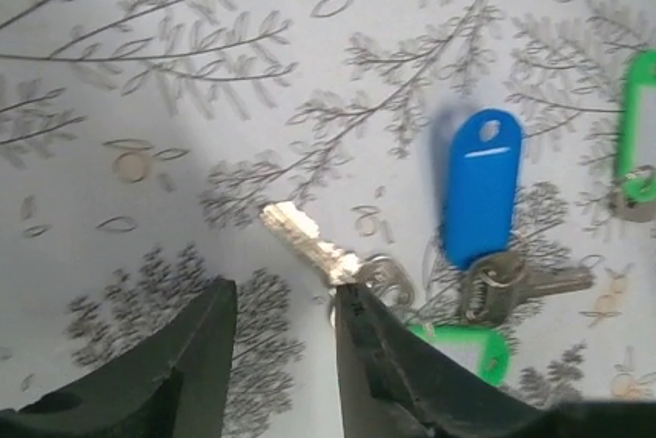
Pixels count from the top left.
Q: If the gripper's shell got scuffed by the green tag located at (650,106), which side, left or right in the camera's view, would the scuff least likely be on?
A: left
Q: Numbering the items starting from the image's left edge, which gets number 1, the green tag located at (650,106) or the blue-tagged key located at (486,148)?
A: the blue-tagged key
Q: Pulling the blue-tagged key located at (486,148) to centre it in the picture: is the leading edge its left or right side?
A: left
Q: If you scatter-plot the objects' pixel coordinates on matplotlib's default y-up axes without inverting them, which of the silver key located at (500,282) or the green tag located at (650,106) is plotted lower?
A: the green tag
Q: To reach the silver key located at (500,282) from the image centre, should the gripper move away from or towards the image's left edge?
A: away from
